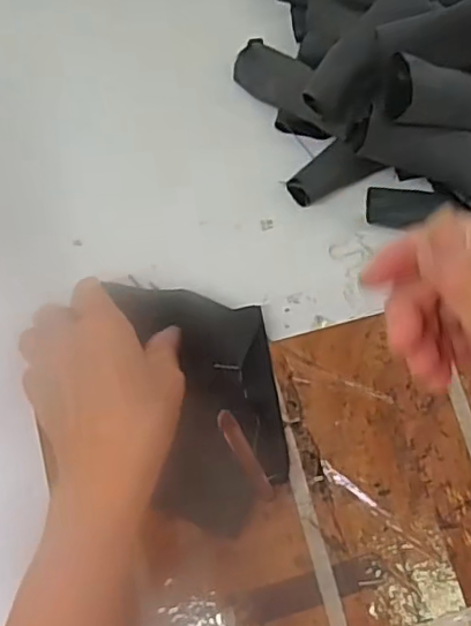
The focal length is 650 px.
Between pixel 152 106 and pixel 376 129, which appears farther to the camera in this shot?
pixel 152 106

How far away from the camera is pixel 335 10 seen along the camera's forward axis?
0.422 meters

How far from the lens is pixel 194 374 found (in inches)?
14.93

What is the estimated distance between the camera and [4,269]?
17.41 inches

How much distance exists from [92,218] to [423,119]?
0.223 metres

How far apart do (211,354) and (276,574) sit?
130 mm

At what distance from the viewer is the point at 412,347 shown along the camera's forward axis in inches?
10.28

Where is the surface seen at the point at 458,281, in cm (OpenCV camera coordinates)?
(7.8, -1.1, 21.9)

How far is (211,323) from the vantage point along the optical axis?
39.9cm

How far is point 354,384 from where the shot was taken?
15.42 inches

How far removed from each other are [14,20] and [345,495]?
1.429 feet

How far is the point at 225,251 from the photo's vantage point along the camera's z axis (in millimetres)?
438

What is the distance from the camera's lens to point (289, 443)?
14.98 inches

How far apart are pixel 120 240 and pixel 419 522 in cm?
26.1

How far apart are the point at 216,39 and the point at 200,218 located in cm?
14.8

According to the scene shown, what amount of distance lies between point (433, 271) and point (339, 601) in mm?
217

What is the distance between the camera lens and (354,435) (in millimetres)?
381

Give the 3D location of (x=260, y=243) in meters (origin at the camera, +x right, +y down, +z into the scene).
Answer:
(0.018, -0.046, 0.438)

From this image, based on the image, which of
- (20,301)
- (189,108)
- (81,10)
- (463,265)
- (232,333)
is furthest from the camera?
(81,10)

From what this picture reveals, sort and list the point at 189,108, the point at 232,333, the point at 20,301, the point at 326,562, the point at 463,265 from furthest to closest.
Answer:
the point at 189,108, the point at 20,301, the point at 232,333, the point at 326,562, the point at 463,265

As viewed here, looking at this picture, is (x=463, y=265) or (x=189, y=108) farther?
(x=189, y=108)

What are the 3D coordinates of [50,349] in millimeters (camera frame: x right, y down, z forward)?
(-97, 20, 358)
